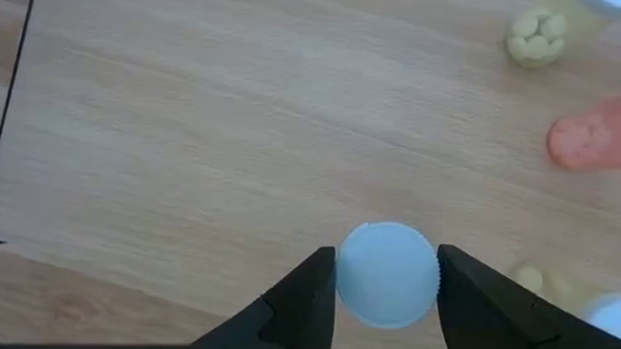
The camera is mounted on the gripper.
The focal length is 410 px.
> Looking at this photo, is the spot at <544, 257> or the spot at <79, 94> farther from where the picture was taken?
the spot at <79, 94>
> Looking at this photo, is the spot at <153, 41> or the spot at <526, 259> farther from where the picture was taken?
the spot at <153, 41>
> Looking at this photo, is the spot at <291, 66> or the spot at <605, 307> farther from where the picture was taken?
the spot at <291, 66>
